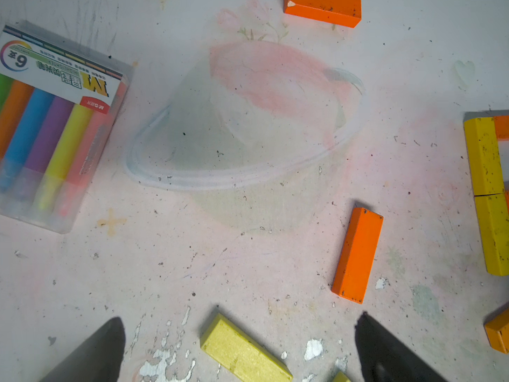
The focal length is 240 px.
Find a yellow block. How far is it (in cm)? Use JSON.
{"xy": [479, 127], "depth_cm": 28.7}
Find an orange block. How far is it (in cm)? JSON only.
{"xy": [315, 1], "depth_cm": 25.9}
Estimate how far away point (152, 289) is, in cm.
21.6
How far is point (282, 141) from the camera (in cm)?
25.3
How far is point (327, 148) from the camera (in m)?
0.261
